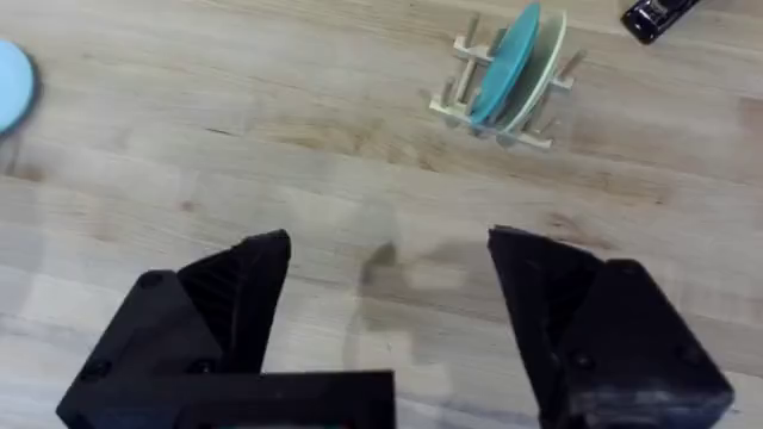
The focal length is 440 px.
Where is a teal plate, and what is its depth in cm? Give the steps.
Location: (17, 75)
Endpoints: (17, 47), (17, 122)
Apparent span = 122 - 47 = 75 px
True span ≈ 8.5 cm
Depth = focal length · true span / apparent span = 440 · 8.5 / 75 = 49.9 cm
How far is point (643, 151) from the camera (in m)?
0.442
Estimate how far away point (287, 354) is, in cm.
42.7
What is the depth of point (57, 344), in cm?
43.7
